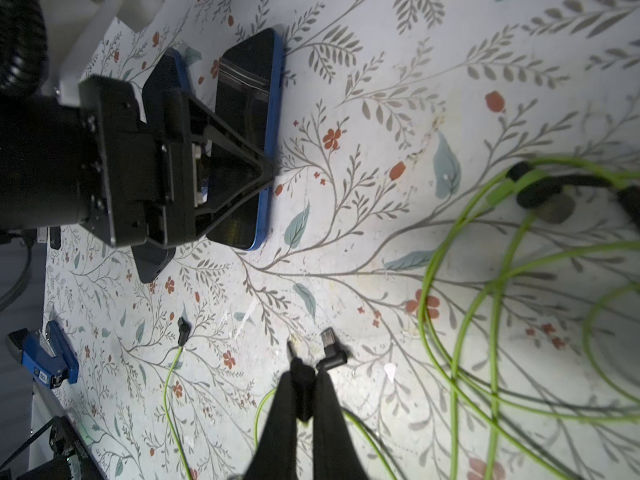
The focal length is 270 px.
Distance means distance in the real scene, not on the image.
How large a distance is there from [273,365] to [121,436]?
28.6 centimetres

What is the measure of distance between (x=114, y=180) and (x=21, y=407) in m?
0.81

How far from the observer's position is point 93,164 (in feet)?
0.36

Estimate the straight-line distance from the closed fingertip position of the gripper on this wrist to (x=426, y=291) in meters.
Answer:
0.07

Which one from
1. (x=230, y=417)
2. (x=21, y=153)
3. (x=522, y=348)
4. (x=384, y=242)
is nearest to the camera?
(x=21, y=153)

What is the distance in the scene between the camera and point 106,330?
354 millimetres

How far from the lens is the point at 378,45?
154 mm

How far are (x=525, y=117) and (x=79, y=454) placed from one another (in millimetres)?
617

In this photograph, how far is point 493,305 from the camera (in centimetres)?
12.4

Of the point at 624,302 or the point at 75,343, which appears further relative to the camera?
the point at 75,343

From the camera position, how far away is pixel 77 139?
10.9 centimetres

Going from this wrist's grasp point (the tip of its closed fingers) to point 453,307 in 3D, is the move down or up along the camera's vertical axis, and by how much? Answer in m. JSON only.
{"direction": "up", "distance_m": 0.019}

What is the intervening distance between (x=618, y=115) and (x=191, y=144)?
172mm

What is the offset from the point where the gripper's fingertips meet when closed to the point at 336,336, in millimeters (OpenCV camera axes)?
(13, 7, 73)

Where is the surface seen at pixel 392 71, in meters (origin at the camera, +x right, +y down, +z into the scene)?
(0.040, -0.087, 0.150)

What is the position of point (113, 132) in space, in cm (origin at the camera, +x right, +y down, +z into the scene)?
(-8.1, -3.9, 10.1)

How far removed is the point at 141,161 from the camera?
0.11m

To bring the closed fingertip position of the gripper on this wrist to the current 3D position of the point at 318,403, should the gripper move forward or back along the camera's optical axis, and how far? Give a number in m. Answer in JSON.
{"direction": "back", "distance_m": 0.017}

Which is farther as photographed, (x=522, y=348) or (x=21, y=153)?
(x=522, y=348)

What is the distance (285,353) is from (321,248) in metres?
0.08

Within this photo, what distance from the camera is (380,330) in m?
0.15

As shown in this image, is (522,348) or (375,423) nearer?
(522,348)

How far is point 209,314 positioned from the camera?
0.24 m

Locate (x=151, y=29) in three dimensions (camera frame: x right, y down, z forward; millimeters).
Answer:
(-193, -224, 294)

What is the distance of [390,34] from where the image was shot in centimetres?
15.0

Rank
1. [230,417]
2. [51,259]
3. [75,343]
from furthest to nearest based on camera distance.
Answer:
[51,259] → [75,343] → [230,417]
